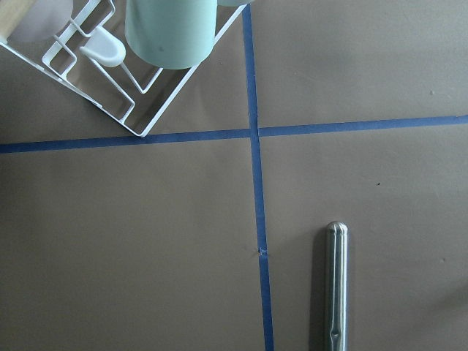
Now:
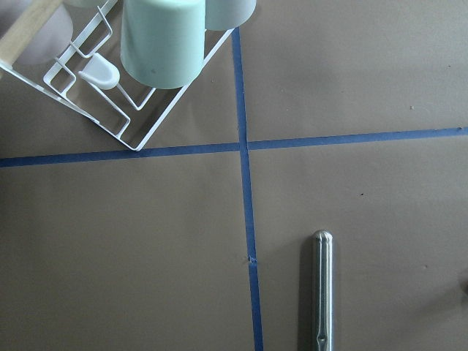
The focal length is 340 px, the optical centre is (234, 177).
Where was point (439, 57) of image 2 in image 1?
[462, 39]
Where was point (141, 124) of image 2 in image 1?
[146, 109]
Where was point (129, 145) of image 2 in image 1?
[134, 130]
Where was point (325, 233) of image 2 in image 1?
[340, 225]
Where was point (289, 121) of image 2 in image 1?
[302, 106]
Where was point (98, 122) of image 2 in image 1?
[100, 106]
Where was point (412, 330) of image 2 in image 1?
[428, 326]
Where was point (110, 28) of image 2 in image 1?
[112, 5]
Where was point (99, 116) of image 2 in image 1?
[102, 100]
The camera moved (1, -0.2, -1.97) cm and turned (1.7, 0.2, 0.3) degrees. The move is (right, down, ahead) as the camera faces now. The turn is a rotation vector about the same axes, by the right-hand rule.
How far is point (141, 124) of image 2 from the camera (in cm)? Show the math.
Match in image 1: (146, 109)
Lens distortion: small
Without the rotation = (146, 109) rotated by (-1.7, -0.2, -0.3) degrees = (145, 120)
Disparity in x = 145 - 141 = 4 px, too small to triangulate
Depth ≈ 38.9 cm
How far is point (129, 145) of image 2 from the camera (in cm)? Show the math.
Match in image 1: (134, 130)
Lens distortion: small
Without the rotation = (134, 130) rotated by (-1.7, -0.2, -0.3) degrees = (133, 141)
Disparity in x = 133 - 129 = 4 px, too small to triangulate
Depth ≈ 38.8 cm
